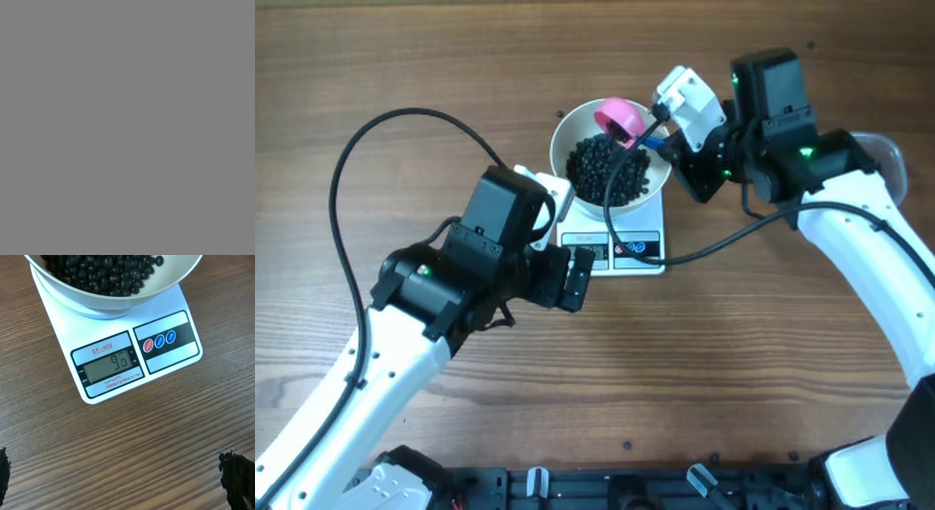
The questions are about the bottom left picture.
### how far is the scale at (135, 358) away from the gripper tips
The gap from the gripper tips to the scale at (135, 358) is around 17.2 centimetres.

